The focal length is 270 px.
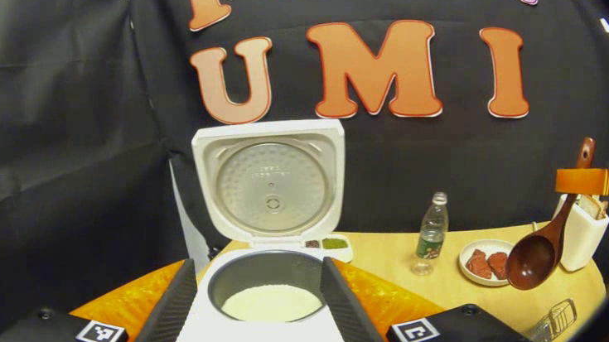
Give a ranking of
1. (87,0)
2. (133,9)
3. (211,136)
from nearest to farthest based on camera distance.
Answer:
(211,136)
(87,0)
(133,9)

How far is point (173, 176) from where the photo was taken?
101.1cm

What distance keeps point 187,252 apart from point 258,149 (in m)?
0.99

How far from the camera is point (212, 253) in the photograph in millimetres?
1142

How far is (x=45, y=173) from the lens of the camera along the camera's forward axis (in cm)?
45.3

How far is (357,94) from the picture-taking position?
0.69 metres

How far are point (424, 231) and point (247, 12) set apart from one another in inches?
33.92

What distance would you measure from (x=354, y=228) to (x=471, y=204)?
1.257 feet

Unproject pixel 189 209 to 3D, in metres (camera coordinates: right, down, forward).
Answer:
(-0.493, 0.195, 1.061)

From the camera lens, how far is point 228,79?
80.5 centimetres

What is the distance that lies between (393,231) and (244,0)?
0.96m

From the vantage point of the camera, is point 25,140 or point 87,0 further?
point 87,0

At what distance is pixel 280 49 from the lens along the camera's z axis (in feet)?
2.33

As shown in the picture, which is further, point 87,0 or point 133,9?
point 133,9

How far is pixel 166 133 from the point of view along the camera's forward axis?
37.55 inches

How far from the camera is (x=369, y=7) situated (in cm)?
58.7

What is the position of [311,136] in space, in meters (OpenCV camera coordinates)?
(0.012, -0.057, 0.386)

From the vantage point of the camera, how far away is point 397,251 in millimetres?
671

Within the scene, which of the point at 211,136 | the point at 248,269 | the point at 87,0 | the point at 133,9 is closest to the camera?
the point at 211,136

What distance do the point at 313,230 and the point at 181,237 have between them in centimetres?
83.2

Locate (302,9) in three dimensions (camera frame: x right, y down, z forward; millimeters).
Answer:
(20, -533, 645)

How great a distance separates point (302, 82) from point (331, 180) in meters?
0.43

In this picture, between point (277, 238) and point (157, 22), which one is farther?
point (157, 22)
